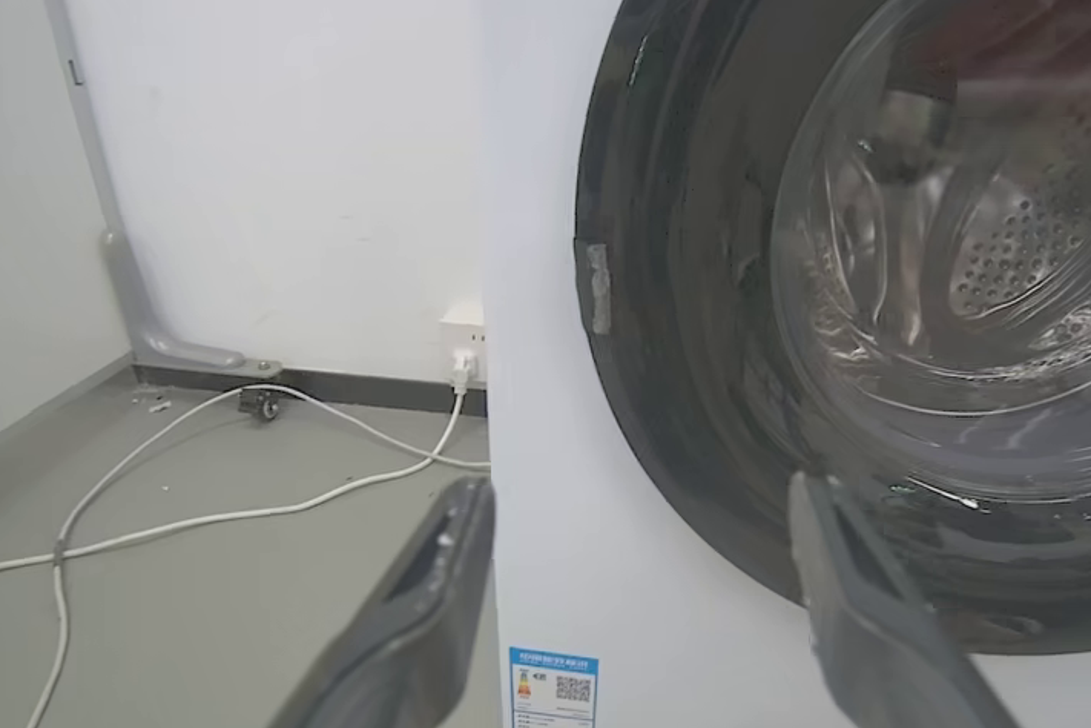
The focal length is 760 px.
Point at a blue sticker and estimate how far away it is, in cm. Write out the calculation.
Pixel: (553, 694)
Edge pixels: (508, 697), (595, 700)
Apparent size = √((595 − 508)² + (700 − 697)²) = 87 px
Actual size ≈ 7.3 cm
Depth = focal length × actual size / apparent size = 760 × 7.3 / 87 = 63.8 cm
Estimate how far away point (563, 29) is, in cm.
36.5
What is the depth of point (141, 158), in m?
1.030
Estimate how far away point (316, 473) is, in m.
1.071
